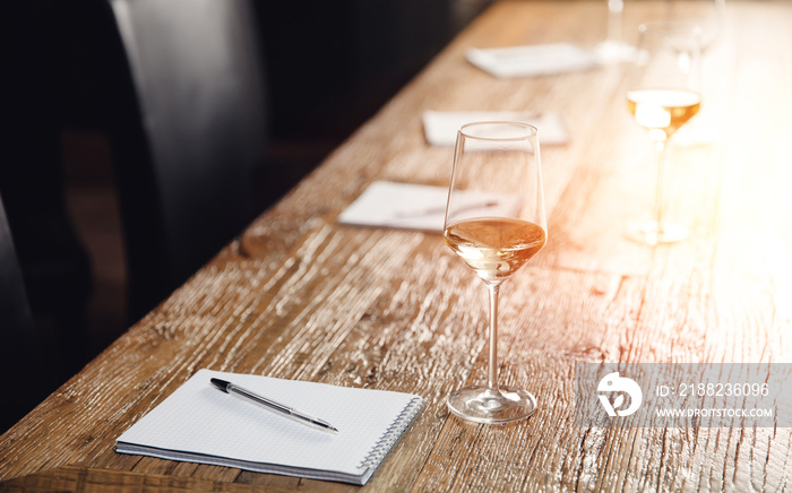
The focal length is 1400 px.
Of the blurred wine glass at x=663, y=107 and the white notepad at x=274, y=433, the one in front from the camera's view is the white notepad.
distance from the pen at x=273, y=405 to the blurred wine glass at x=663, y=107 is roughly 54.9 centimeters
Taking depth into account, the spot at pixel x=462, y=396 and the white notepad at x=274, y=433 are 15.1 centimeters apart.
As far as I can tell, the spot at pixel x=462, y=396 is 107.1 centimeters from the camera.
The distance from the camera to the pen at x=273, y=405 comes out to 103.9 centimeters.
